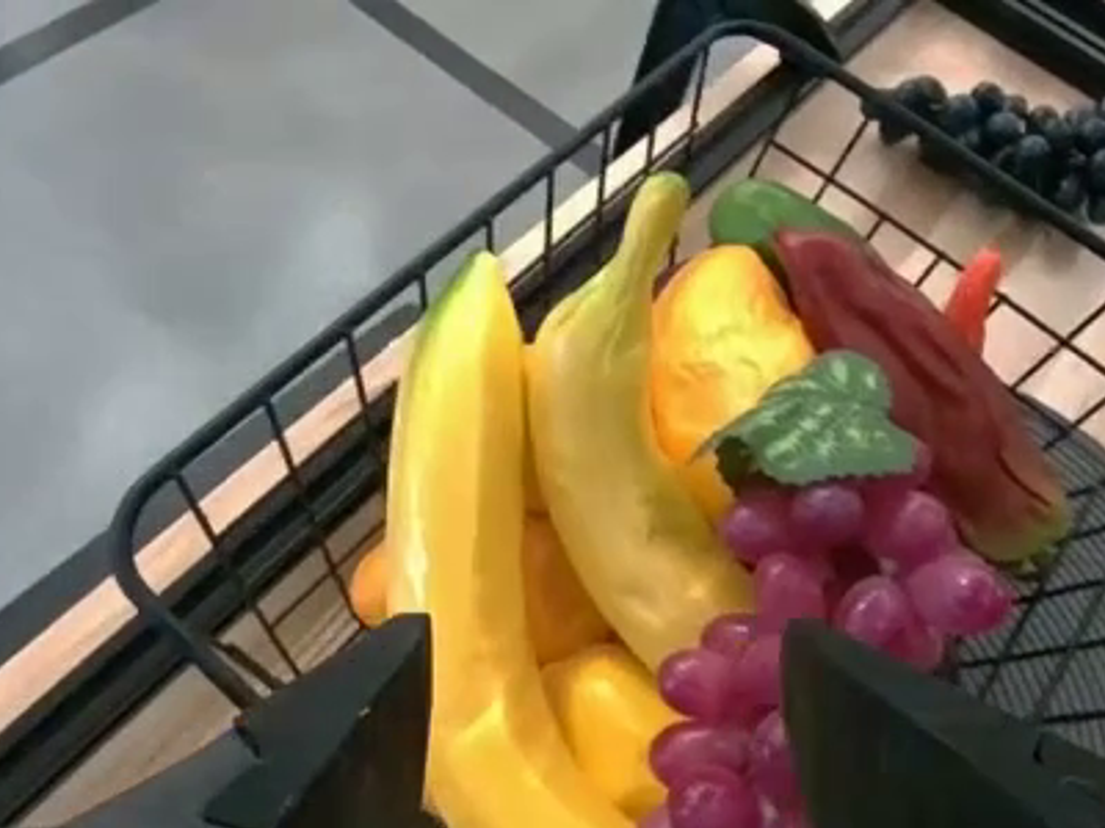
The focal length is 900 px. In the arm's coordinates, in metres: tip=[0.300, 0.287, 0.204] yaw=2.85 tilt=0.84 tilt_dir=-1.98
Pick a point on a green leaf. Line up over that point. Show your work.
Green leaf: pixel (816, 431)
Going straight down, the gripper lands at: (521, 820)
Offset right in the image ≈ 0.066 m
Offset up in the image ≈ 0.082 m
Image right, in the arm's axes = (cos(yaw), sin(yaw)) = (cos(2.85), sin(2.85)) = (-0.958, 0.287)
Image up, in the arm's axes = (-sin(yaw), cos(yaw)) = (-0.287, -0.958)
Move = offset right * image right + offset up * image up = 0.066 * (-0.958, 0.287) + 0.082 * (-0.287, -0.958) = (-0.087, -0.060) m
New position = tip + move = (0.300, 0.287) + (-0.087, -0.060) = (0.213, 0.227) m
Length of the move = sqrt((-0.087)^2 + (-0.060)^2) = 0.106 m
Lined up before the move (within 0.02 m)? 0.106 >= 0.02, so no
